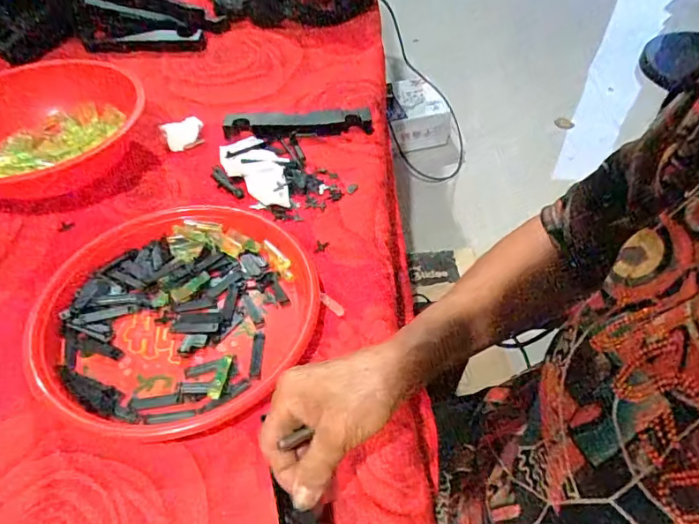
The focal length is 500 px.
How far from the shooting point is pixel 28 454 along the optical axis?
0.39m

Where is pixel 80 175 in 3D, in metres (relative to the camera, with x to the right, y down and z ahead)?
(-0.318, -0.102, 0.590)

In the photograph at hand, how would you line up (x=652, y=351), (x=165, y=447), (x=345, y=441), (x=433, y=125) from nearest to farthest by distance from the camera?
(x=652, y=351) → (x=345, y=441) → (x=165, y=447) → (x=433, y=125)

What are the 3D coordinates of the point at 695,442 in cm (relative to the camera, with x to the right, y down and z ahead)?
(13.0, 6.8, 18.7)

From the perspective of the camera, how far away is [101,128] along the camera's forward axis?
653mm

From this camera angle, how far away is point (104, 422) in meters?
0.38

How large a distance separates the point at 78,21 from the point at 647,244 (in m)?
0.93

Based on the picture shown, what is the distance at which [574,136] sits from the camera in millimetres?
1676

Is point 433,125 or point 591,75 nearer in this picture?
point 433,125

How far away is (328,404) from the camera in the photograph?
0.992ft

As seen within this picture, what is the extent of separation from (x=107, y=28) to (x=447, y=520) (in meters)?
0.90

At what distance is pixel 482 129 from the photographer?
4.939ft

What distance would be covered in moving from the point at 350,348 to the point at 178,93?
1.780ft

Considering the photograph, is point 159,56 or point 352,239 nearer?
point 352,239

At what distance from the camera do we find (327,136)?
67.0 cm

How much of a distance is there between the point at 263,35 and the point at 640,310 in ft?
2.65

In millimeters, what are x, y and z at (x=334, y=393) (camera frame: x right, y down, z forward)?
(-9, 80, 303)

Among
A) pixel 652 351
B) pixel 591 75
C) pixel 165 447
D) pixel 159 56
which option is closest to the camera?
pixel 652 351

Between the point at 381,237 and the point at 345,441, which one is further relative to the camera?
the point at 381,237

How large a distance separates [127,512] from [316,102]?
59.5cm

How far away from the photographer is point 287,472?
31.8 centimetres

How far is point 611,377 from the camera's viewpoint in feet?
0.77

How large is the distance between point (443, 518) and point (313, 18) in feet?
3.23
